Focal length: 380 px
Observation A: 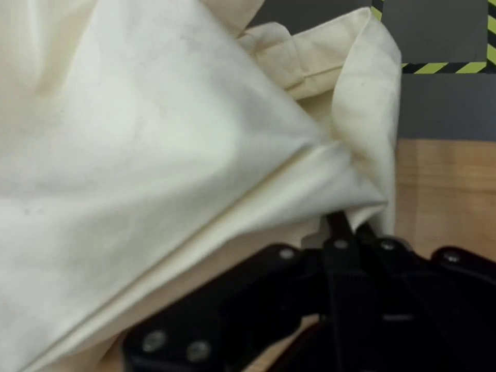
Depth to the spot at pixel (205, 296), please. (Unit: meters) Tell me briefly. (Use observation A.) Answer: Estimated at 0.10 m.
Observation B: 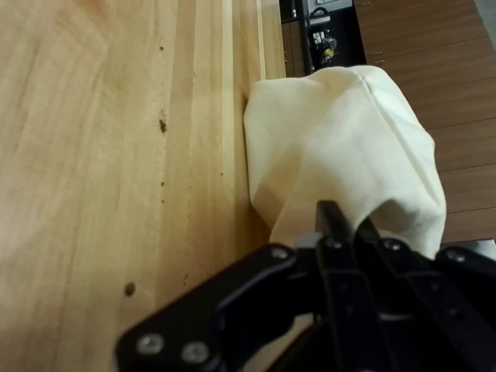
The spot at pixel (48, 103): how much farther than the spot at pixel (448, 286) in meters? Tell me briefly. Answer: Just about 0.04 m.
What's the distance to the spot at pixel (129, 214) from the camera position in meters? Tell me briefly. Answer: Close to 0.17 m.
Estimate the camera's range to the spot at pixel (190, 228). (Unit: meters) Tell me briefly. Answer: About 0.22 m.
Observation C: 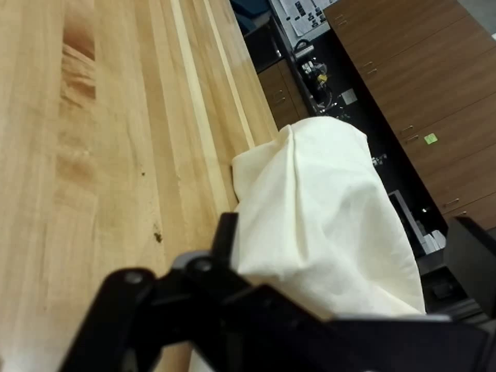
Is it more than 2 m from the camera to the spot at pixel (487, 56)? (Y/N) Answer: Y
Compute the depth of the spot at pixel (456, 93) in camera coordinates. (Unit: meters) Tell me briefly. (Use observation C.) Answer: It's roughly 3.11 m from the lens.
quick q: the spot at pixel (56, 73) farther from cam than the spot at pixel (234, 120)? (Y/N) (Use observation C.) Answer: N
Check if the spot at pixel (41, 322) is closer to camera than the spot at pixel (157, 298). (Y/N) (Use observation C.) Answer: N
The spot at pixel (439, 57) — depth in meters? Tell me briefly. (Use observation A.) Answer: I'd say 1.33 m.
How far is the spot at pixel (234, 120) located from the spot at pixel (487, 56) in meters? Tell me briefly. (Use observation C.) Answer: Somewhere around 3.50 m.
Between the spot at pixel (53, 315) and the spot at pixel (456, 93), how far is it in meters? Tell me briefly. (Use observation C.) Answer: The distance is about 3.59 m.
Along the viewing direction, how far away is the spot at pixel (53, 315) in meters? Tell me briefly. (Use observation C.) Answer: 0.17 m from the camera.
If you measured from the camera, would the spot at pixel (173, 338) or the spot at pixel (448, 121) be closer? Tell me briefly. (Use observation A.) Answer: Looks like the spot at pixel (173, 338).
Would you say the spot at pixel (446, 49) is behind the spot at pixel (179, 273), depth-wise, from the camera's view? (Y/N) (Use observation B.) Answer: Y
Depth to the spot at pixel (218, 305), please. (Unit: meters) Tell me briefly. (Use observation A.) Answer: It's 0.10 m away.
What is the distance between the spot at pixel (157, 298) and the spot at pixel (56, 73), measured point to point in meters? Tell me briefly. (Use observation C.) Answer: About 0.20 m apart.
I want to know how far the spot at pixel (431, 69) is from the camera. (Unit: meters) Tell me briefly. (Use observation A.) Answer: It's about 1.32 m away.
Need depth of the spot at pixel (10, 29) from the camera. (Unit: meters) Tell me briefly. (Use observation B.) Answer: The depth is 0.13 m.
